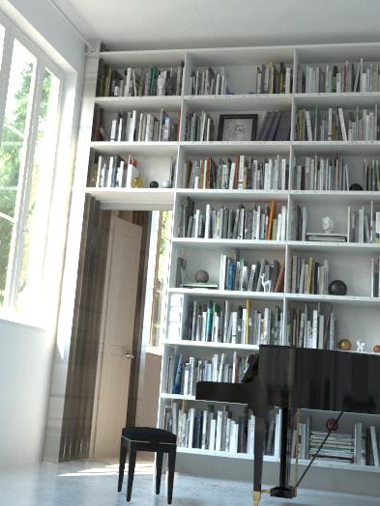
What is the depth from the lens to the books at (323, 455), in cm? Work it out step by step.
Edge pixels: (311, 455), (353, 453)
True size parallel to the image plane ≈ 28.3 cm
Apparent size = √((353 − 311)² + (455 − 453)²) = 42 px
Focal length ≈ 860 px
Depth = focal length × true size ÷ apparent size = 860 × 28.3 ÷ 42 = 579.5 cm
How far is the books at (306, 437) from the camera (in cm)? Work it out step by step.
Edge pixels: (307, 416), (305, 459)
True size parallel to the image plane ≈ 29.1 cm
Apparent size = √((307 − 305)² + (459 − 416)²) = 43 px
Depth = focal length × true size ÷ apparent size = 860 × 29.1 ÷ 43 = 582.0 cm
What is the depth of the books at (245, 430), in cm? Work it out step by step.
Edge pixels: (245, 408), (243, 453)
True size parallel to the image plane ≈ 31.4 cm
Apparent size = √((245 − 243)² + (453 − 408)²) = 45 px
Depth = focal length × true size ÷ apparent size = 860 × 31.4 ÷ 45 = 600.1 cm
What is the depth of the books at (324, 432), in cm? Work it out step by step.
Edge pixels: (309, 433), (353, 432)
True size parallel to the image plane ≈ 30.1 cm
Apparent size = √((353 − 309)² + (433 − 432)²) = 44 px
Depth = focal length × true size ÷ apparent size = 860 × 30.1 ÷ 44 = 588.3 cm
